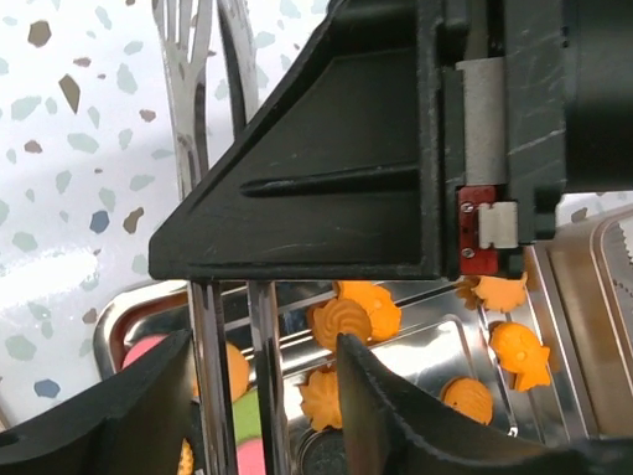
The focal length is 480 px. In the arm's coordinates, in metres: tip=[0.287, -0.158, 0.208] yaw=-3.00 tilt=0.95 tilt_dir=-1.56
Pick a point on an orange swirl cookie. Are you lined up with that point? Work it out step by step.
Orange swirl cookie: at (341, 315)
Spot straight below the gripper: (263, 340)
Error right in the picture ≈ 0.079 m
Error up in the picture ≈ 0.005 m
Picture right, in the arm's axes = (cos(yaw), sin(yaw)) = (cos(-3.00), sin(-3.00)) = (-0.990, -0.141)
Picture up, in the arm's axes = (-sin(yaw), cos(yaw)) = (0.141, -0.990)
Move = error right × picture right + error up × picture up = 0.079 × (-0.990, -0.141) + 0.005 × (0.141, -0.990) = (-0.078, -0.016) m
Target = tip + move = (0.287, -0.158) + (-0.078, -0.016) = (0.209, -0.174) m
Length of the move = √((-0.078)² + (-0.016)²) = 0.080 m
Lined up (within 0.02 m)? 0.080 ≥ 0.02, so no
